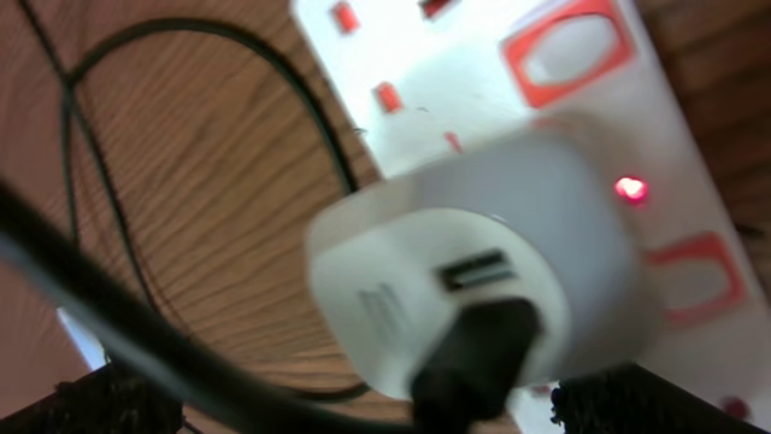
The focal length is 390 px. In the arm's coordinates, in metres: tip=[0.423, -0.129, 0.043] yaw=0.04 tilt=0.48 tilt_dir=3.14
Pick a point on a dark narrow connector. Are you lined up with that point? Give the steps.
Dark narrow connector: at (486, 269)
Where the gripper would land: (381, 358)
Error right in the image ≈ 0.023 m
Error up in the image ≈ 0.036 m
Image right, in the arm's axes = (cos(yaw), sin(yaw)) = (cos(0.04), sin(0.04)) = (0.999, 0.040)
Image up, in the arm's axes = (-sin(yaw), cos(yaw)) = (-0.040, 0.999)
Move = error right × image right + error up × image up = 0.023 × (0.999, 0.040) + 0.036 × (-0.040, 0.999) = (0.022, 0.037) m
Goal = tip + move = (0.423, -0.129) + (0.022, 0.037) = (0.445, -0.092) m
Length of the move = √(0.022² + 0.037²) = 0.043 m
Lined up (within 0.02 m)? 0.043 ≥ 0.02, so no
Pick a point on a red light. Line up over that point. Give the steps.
Red light: at (630, 186)
Where the gripper would land: (381, 358)
Error right in the image ≈ 0.044 m
Error up in the image ≈ 0.043 m
Image right, in the arm's axes = (cos(yaw), sin(yaw)) = (cos(0.04), sin(0.04)) = (0.999, 0.040)
Image up, in the arm's axes = (-sin(yaw), cos(yaw)) = (-0.040, 0.999)
Move = error right × image right + error up × image up = 0.044 × (0.999, 0.040) + 0.043 × (-0.040, 0.999) = (0.042, 0.045) m
Goal = tip + move = (0.423, -0.129) + (0.042, 0.045) = (0.465, -0.084) m
Length of the move = √(0.042² + 0.045²) = 0.062 m
Lined up before moving (within 0.02 m)? 0.062 ≥ 0.02, so no
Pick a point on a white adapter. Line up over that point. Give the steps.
White adapter: at (496, 227)
Where the gripper would land: (381, 358)
Error right in the image ≈ 0.024 m
Error up in the image ≈ 0.044 m
Image right, in the arm's axes = (cos(yaw), sin(yaw)) = (cos(0.04), sin(0.04)) = (0.999, 0.040)
Image up, in the arm's axes = (-sin(yaw), cos(yaw)) = (-0.040, 0.999)
Move = error right × image right + error up × image up = 0.024 × (0.999, 0.040) + 0.044 × (-0.040, 0.999) = (0.022, 0.045) m
Goal = tip + move = (0.423, -0.129) + (0.022, 0.045) = (0.445, -0.084) m
Length of the move = √(0.022² + 0.045²) = 0.050 m
Lined up before moving (within 0.02 m)? 0.050 ≥ 0.02, so no
